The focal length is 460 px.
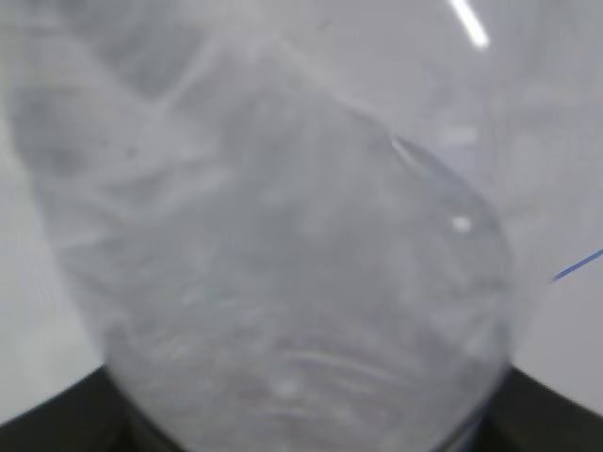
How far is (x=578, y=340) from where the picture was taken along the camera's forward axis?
38.0cm

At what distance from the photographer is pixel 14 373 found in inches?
14.86

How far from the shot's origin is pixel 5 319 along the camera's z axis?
1.235 feet

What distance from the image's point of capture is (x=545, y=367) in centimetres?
38.9

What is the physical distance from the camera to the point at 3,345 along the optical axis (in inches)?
14.78

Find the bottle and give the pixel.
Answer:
[282,264]
